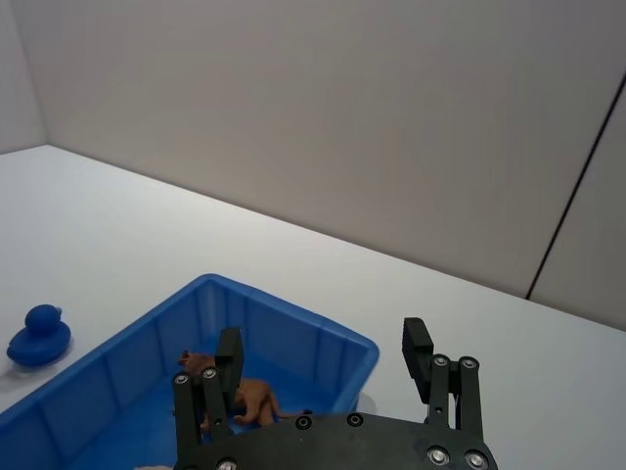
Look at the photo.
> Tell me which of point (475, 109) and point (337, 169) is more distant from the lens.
That's point (337, 169).
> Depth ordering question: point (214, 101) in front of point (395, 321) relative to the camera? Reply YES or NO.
NO
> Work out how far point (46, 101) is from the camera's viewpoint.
Close to 0.771 metres.
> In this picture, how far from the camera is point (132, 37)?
Around 0.604 metres.
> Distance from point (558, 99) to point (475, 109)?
Close to 0.079 metres.
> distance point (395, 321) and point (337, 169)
0.225 metres or so.
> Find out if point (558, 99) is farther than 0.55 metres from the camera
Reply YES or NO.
NO
